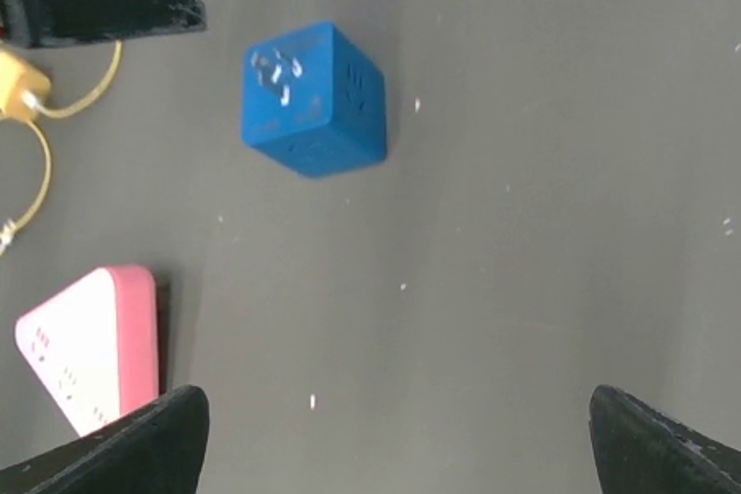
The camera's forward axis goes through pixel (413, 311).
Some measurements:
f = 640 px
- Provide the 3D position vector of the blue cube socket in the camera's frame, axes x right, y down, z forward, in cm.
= (-5.2, -11.4, 33.3)
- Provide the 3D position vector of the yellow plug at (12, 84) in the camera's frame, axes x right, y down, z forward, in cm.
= (-32.2, -18.2, 50.8)
